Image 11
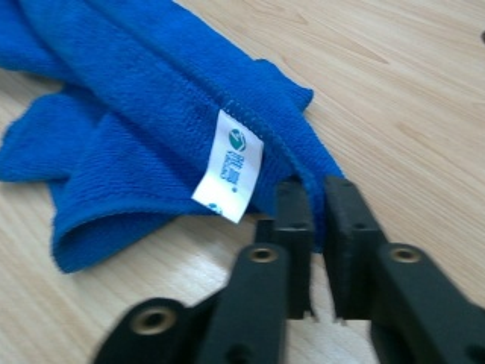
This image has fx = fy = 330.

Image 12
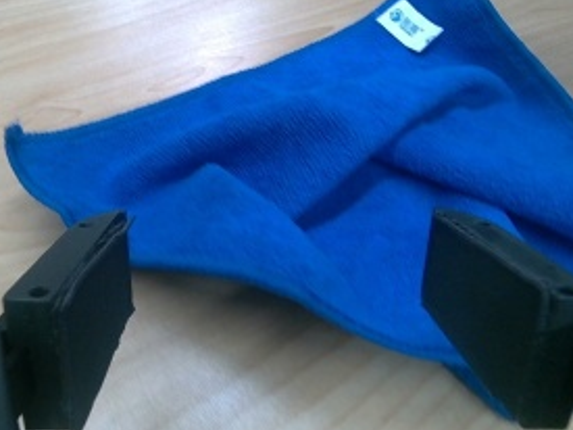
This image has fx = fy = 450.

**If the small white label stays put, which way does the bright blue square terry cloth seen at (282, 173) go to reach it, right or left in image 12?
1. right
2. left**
1. right

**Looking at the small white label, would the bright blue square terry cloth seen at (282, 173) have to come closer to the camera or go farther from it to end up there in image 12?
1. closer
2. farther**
2. farther

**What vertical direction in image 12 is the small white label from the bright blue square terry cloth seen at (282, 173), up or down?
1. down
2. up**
2. up

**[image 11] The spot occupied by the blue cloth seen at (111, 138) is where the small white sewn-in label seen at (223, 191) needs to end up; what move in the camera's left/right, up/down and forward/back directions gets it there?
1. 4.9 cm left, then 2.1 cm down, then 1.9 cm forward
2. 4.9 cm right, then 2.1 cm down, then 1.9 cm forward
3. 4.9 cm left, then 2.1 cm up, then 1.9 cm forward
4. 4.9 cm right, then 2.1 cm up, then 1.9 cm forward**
3. 4.9 cm left, then 2.1 cm up, then 1.9 cm forward

